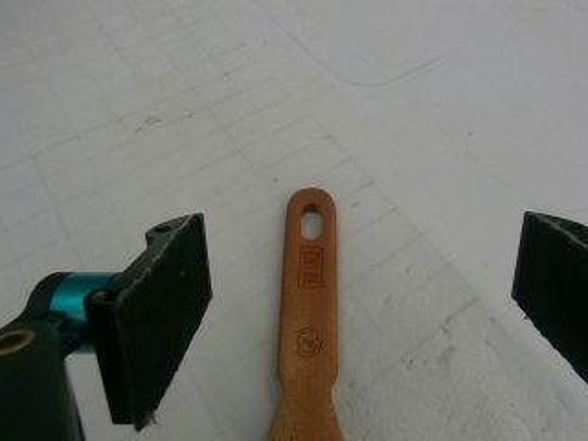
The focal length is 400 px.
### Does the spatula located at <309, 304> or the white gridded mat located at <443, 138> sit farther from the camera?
white gridded mat

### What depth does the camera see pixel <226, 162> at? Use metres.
0.219

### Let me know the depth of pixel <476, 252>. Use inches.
7.5

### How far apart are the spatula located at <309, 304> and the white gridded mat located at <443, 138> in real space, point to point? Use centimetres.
12.9

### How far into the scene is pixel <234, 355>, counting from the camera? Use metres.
0.169

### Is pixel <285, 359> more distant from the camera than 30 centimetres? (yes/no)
no

